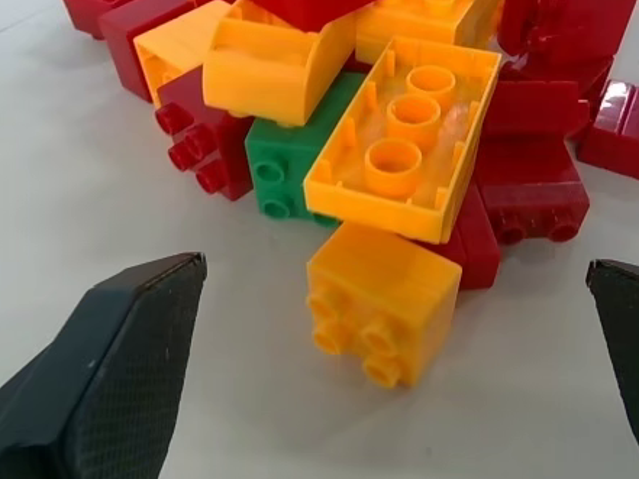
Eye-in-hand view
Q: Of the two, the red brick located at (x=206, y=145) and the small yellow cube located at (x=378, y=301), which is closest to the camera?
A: The small yellow cube
